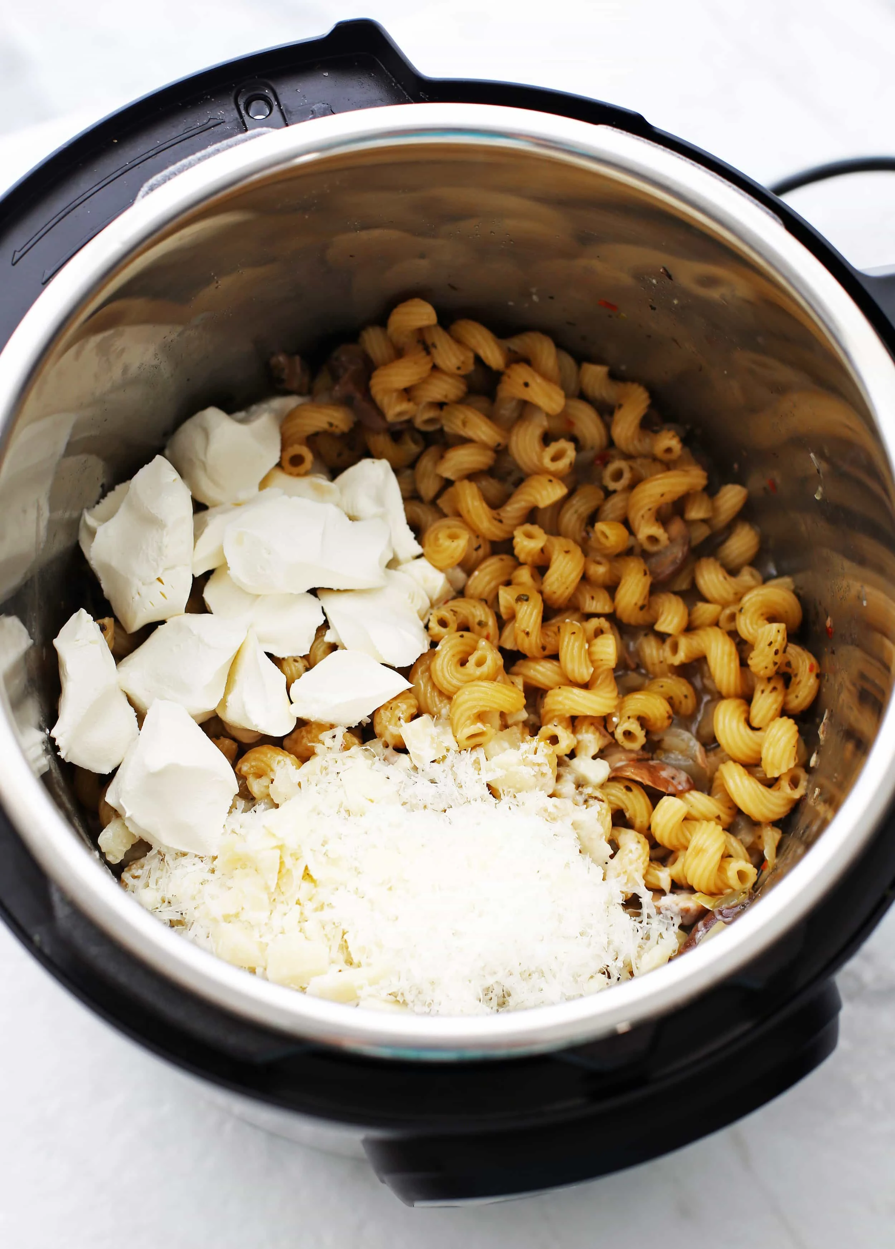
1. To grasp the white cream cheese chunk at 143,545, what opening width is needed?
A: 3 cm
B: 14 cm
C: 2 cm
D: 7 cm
A
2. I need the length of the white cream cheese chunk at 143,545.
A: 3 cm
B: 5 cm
B
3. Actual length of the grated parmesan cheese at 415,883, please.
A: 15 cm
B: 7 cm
A
